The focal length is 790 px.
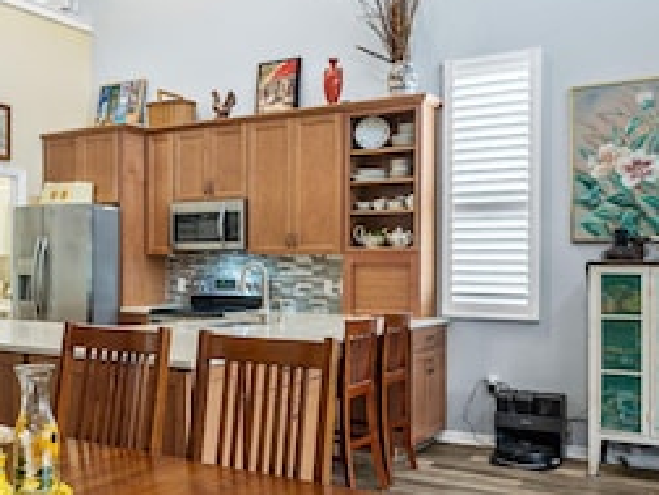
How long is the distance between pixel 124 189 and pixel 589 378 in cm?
370

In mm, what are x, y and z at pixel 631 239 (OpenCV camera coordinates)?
(1682, -38, 4799)

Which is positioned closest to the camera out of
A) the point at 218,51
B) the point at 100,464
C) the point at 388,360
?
the point at 100,464

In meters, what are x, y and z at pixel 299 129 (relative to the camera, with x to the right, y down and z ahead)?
(-0.25, -0.84, 5.75)

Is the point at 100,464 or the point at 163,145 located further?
the point at 163,145

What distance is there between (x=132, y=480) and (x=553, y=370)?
395 cm

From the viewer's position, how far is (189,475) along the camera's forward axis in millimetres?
1721

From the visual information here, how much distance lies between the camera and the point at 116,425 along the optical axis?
6.92 feet

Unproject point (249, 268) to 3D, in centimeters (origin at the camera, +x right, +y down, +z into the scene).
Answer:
(-65, 17, 621)

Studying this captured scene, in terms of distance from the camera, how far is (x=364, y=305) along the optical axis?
553 centimetres

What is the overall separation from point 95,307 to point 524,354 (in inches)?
122

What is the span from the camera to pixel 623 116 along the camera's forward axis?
502cm

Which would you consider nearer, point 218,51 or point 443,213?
point 443,213

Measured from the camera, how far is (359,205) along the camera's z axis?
5.57 m

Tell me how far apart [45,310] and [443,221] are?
10.1 ft

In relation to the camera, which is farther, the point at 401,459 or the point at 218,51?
the point at 218,51

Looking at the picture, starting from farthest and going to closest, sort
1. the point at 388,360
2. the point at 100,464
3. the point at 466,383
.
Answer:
the point at 466,383 > the point at 388,360 > the point at 100,464

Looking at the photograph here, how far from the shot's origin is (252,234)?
5857 mm

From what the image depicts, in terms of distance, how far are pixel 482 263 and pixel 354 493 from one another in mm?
3833

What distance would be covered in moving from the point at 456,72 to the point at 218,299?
7.74 feet

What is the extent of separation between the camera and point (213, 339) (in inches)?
79.2

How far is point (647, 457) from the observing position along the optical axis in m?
4.89

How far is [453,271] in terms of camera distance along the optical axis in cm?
543
